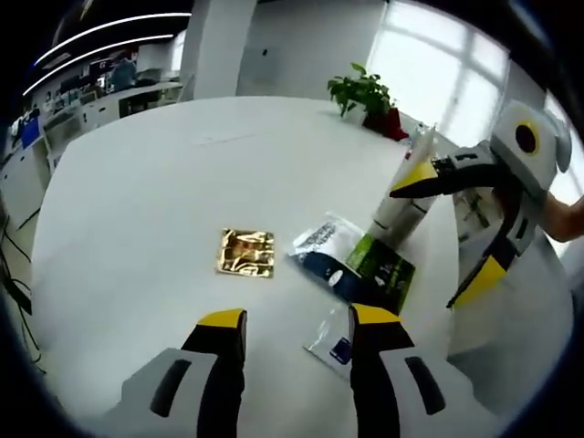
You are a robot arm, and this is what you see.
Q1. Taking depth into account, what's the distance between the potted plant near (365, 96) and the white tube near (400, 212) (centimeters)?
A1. 85.7 cm.

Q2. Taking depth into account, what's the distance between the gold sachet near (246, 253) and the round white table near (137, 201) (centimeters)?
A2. 19.7 cm.

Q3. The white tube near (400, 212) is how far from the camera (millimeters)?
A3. 229 mm.

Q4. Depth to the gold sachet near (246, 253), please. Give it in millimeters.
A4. 209 mm.

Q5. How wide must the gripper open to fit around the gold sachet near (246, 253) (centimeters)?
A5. 6.2 cm.

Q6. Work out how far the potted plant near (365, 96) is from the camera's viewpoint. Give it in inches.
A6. 31.1 in.

